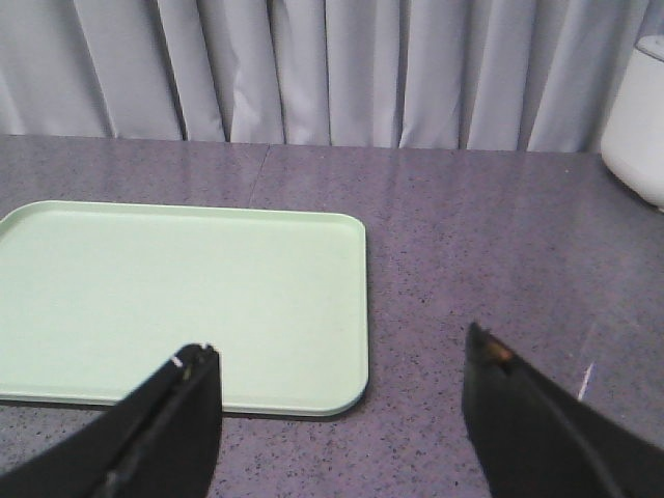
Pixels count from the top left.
Relative to the camera, the tray at (109, 285) sits at a depth of 45 cm.
To reach the tray at (109, 285), the hand has to go left.
